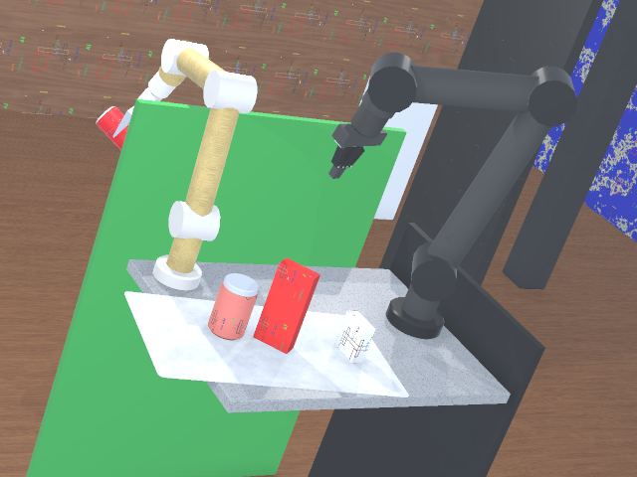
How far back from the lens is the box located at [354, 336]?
Approx. 2.96 m.

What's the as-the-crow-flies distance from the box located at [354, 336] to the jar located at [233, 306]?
Approx. 0.29 m.

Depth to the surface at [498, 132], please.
Approx. 4.45 m.

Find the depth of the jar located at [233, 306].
Approx. 2.84 m.

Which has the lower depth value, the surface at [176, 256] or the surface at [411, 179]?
The surface at [176, 256].

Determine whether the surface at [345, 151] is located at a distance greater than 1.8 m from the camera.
Yes.

